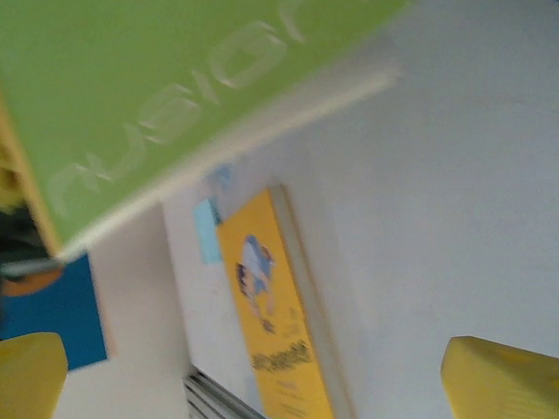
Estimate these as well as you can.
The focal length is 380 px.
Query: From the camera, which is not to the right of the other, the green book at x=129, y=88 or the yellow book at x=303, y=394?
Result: The green book
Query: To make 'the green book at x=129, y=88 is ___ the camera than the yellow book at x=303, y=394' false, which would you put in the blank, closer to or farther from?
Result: Farther from
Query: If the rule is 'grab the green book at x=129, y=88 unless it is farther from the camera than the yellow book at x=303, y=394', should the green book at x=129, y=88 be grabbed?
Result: Yes
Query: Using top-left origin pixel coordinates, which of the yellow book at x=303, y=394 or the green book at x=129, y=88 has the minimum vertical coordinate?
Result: The green book
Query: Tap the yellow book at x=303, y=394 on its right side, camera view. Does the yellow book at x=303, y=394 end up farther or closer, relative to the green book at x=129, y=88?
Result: Closer
